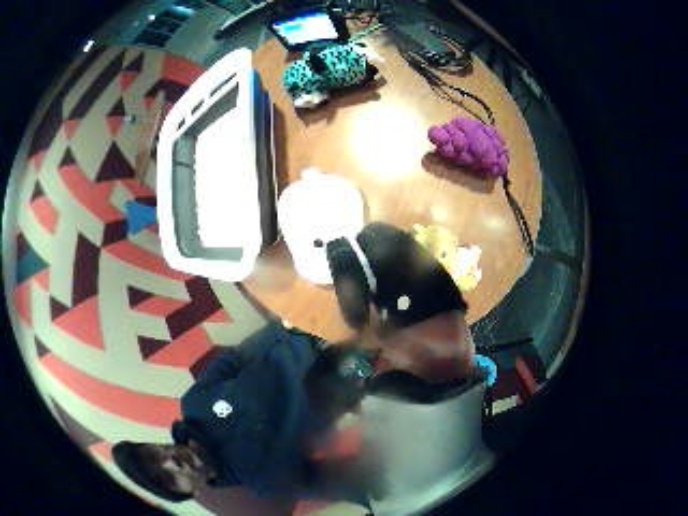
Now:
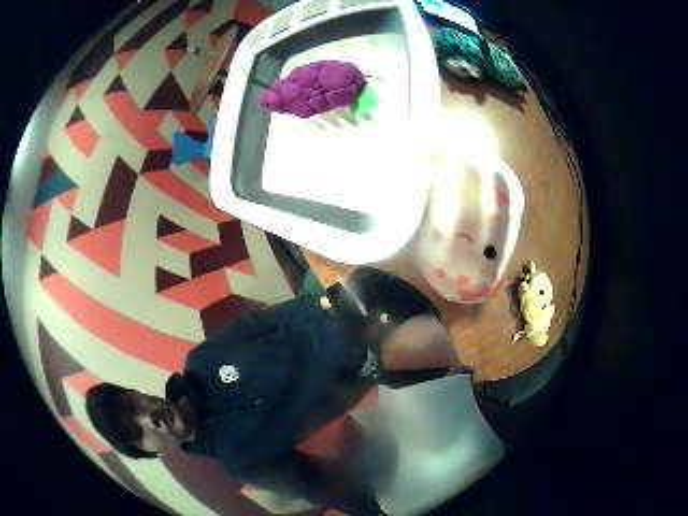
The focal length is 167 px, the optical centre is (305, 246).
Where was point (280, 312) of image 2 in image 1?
[253, 344]
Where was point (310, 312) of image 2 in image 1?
[278, 335]
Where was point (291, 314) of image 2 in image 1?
[262, 342]
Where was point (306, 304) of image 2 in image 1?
[274, 329]
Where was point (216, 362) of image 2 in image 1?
[208, 401]
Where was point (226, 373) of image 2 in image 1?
[220, 407]
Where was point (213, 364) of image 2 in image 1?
[207, 404]
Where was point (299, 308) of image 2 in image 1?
[268, 335]
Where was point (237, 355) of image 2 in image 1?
[225, 390]
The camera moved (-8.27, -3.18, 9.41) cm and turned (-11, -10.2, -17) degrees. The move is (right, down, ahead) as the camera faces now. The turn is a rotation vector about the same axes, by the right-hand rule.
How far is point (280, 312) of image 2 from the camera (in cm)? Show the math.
In image 1: (253, 344)
Lens distortion: too large to triangulate
Estimated depth ~ 55.2 cm
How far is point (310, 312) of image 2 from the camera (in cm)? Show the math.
In image 1: (278, 335)
Lens distortion: too large to triangulate
Estimated depth ~ 53.4 cm
